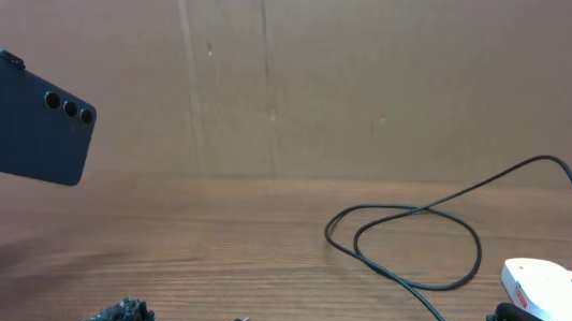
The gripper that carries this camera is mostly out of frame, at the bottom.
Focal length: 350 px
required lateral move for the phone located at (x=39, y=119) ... left
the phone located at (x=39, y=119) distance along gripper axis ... 7.4 in
